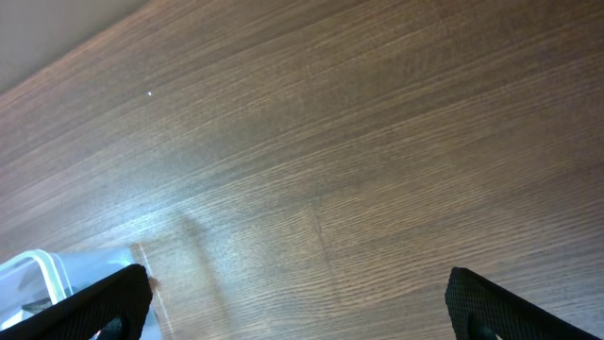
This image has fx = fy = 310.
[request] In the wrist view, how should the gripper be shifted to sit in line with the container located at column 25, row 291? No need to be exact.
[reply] Left by 31 cm, down by 20 cm.
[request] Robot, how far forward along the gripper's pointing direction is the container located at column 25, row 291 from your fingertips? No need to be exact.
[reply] 18 cm.
